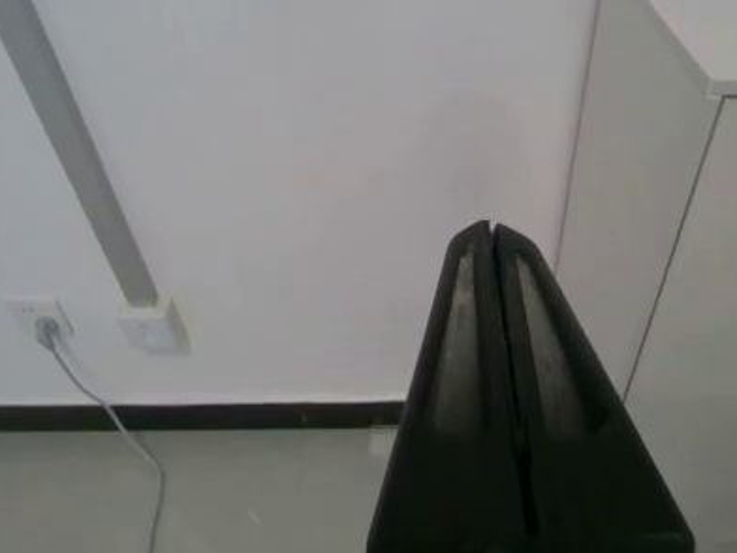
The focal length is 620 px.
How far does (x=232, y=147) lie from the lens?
730 mm

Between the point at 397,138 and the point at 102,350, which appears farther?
the point at 102,350

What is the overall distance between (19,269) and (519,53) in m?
0.701

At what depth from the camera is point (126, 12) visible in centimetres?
63.7

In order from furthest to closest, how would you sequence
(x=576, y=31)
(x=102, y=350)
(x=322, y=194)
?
(x=102, y=350), (x=322, y=194), (x=576, y=31)

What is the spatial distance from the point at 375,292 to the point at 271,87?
31.6 centimetres

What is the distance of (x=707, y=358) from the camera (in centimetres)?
50.9

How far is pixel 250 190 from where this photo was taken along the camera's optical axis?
76.8cm

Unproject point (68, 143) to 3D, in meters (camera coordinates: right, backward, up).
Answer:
(-0.330, -0.723, 0.148)

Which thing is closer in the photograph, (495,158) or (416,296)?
(495,158)

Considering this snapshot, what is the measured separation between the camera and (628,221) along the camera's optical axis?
51.5 centimetres

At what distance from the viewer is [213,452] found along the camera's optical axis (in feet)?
3.476

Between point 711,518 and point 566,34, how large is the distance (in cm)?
59.5

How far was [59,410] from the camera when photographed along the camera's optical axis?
106.9cm

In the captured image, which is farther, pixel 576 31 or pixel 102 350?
pixel 102 350

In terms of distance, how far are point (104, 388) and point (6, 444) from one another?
220 mm

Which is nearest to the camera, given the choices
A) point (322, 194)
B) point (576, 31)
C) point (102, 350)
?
point (576, 31)

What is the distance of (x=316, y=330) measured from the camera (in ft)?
3.035

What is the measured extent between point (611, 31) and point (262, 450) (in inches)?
32.73

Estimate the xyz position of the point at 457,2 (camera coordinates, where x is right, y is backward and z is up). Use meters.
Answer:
(0.090, -0.607, 0.274)

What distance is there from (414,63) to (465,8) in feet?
0.250

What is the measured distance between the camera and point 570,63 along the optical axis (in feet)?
2.077

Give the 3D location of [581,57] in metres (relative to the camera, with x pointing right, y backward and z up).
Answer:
(0.226, -0.627, 0.232)
